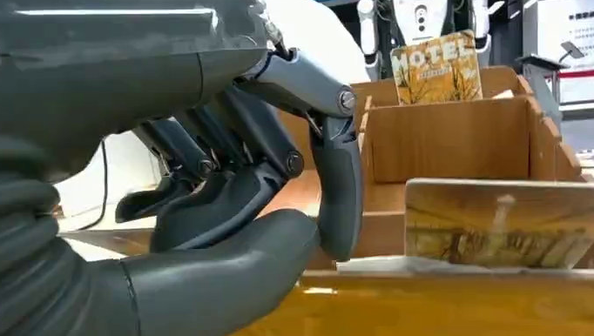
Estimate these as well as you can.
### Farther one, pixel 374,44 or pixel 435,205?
Pixel 374,44.

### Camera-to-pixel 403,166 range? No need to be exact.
25 cm.

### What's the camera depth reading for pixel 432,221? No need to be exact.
12 cm.

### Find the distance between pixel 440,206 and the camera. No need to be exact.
11 cm.

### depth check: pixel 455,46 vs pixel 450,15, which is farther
Pixel 450,15.

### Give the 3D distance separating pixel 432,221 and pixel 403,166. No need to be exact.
14 cm.

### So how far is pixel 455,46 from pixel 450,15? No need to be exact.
194 cm.

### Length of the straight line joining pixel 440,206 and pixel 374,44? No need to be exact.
210 cm.

